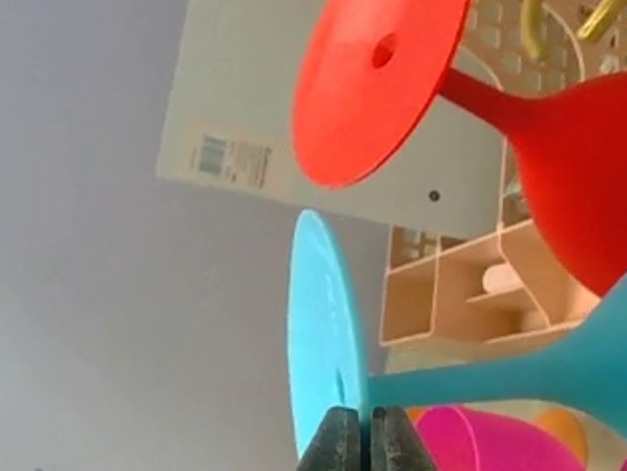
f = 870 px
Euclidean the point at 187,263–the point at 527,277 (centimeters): 36.5
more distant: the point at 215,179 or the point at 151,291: point at 151,291
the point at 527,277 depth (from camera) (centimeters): 60.2
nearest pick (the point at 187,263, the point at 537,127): point at 537,127
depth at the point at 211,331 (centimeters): 85.8
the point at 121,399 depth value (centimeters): 82.8
